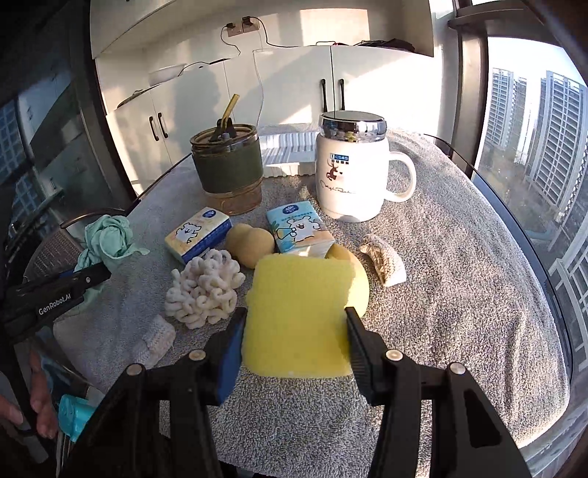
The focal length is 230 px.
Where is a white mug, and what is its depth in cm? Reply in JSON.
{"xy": [352, 171], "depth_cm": 21.6}
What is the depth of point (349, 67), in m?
0.537
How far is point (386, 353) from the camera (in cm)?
7.5
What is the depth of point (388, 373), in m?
0.069
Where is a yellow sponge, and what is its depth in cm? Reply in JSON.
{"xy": [294, 334], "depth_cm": 10.1}
